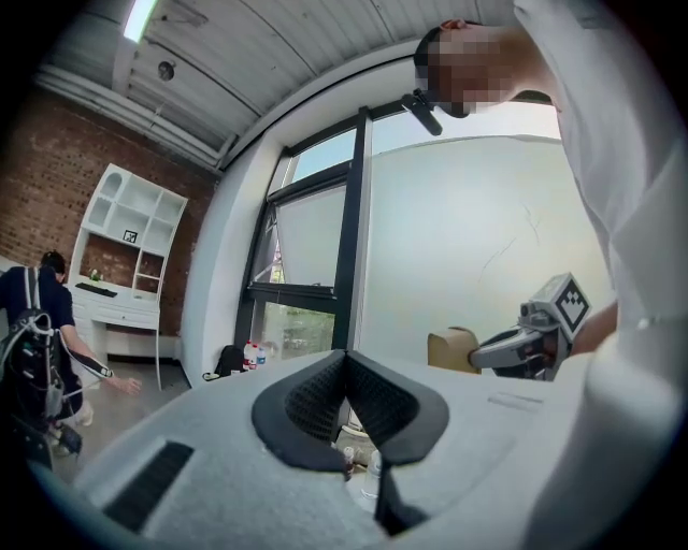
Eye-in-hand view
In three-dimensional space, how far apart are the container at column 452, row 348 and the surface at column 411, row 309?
About 0.503m.
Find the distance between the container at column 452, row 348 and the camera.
About 0.192m.
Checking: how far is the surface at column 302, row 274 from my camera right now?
About 1.078m.
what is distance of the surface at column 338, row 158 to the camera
About 1.168m.
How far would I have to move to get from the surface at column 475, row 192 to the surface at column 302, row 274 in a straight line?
About 1.108m.
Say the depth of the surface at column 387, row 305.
About 0.726m.
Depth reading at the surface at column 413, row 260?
About 0.715m.
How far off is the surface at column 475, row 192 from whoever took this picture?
About 0.616m.
